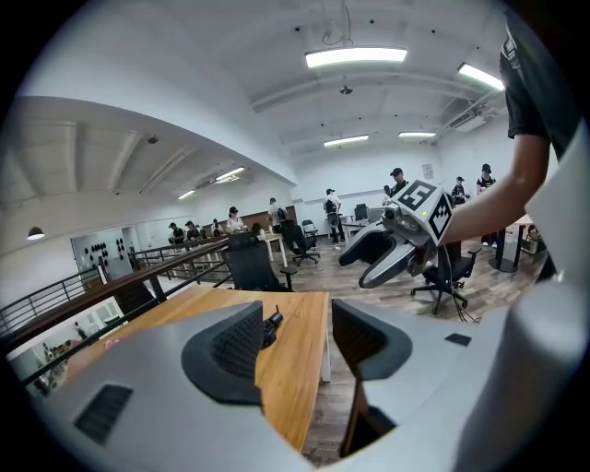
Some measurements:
<question>please estimate depth for the point at (271, 324)
(in feet) Digits only.</question>
<answer>1.4</answer>
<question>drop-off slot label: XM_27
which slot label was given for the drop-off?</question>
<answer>The drop-off slot label is XM_27.</answer>
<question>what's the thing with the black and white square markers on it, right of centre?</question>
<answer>It's a hand-held gripper with grey jaws and a marker cube on top.</answer>
<question>Between pixel (282, 244) and the point at (271, 324), how far is it? (in feet) Digits only.</question>
<answer>8.3</answer>
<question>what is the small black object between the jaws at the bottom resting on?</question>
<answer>the wooden table</answer>
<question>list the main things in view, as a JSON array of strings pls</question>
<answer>["wooden table", "office chairs", "people", "hand-held gripper", "marker cube", "railing", "ceiling lights", "small black object"]</answer>
